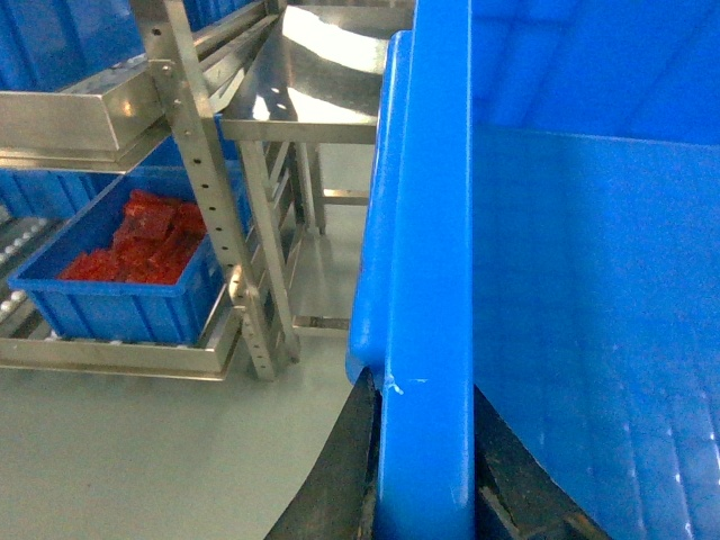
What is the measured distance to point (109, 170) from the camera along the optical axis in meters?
0.608

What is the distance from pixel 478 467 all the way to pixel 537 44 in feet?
0.842

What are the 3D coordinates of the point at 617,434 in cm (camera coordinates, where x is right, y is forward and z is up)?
(12.3, 23.0, -7.8)

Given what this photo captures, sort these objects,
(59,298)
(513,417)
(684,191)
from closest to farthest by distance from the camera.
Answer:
(513,417)
(684,191)
(59,298)

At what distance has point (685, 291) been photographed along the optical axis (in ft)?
0.867

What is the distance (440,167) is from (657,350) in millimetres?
220

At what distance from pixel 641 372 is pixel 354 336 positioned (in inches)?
8.63

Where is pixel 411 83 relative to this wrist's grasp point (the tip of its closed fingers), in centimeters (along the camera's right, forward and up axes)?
(0.0, 0.3, 6.8)

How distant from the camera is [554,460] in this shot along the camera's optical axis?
224 millimetres

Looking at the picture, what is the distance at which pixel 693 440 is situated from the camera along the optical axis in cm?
23.1

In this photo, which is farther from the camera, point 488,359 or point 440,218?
point 488,359

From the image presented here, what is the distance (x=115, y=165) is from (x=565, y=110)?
1.849 ft

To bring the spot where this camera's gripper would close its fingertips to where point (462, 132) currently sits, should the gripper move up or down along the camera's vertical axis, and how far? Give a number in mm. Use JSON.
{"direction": "up", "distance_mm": 54}

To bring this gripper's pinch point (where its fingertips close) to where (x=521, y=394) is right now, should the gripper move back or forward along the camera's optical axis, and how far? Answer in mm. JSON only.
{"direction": "forward", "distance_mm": 137}

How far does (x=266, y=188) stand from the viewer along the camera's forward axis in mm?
908

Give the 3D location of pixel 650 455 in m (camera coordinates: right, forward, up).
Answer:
(0.138, 0.226, -0.087)

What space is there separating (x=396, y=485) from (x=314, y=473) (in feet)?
0.041

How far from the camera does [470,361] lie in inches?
2.97

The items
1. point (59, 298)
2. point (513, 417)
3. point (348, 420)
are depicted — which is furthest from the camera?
point (59, 298)

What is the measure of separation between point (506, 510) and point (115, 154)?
2.186 ft

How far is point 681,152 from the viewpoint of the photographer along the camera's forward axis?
30.9 cm

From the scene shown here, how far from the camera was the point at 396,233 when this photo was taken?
0.283 ft

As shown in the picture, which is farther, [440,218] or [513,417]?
[513,417]

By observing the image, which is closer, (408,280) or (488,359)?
(408,280)

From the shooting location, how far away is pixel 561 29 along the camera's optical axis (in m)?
0.246

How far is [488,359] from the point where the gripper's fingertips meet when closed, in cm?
15.6

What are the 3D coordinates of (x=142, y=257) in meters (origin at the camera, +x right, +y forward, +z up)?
(-0.540, 1.061, 0.057)
